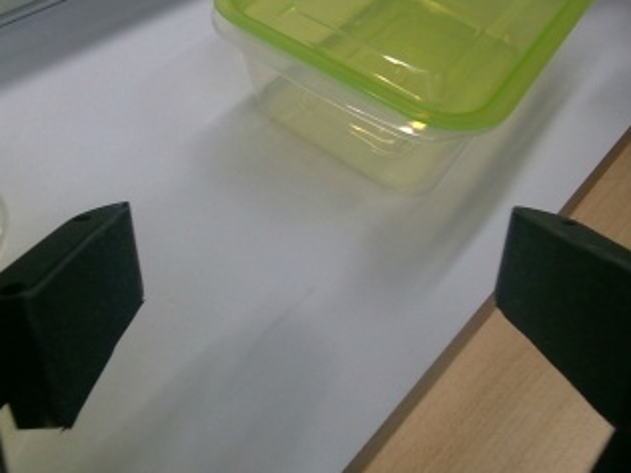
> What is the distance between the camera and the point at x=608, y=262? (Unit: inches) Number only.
3.0
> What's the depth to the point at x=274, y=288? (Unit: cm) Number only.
15.0
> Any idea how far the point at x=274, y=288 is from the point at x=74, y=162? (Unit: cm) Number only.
9.7
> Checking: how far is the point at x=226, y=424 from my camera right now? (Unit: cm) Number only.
12.5
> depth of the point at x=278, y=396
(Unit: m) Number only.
0.132
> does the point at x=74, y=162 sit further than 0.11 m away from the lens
Yes.
